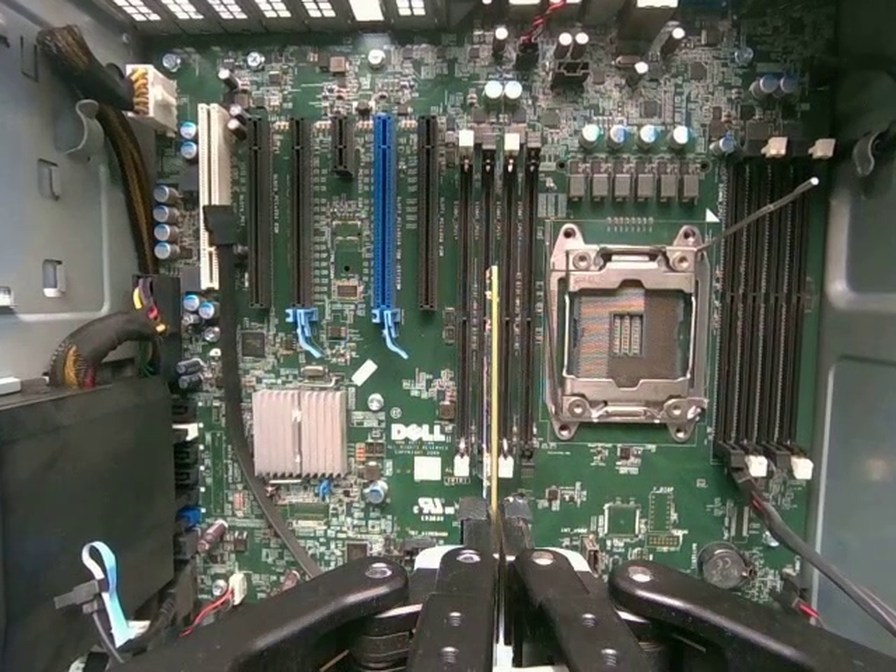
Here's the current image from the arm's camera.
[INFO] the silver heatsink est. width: 1.8 inches
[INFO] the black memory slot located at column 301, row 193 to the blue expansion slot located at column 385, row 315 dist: 2.8 inches
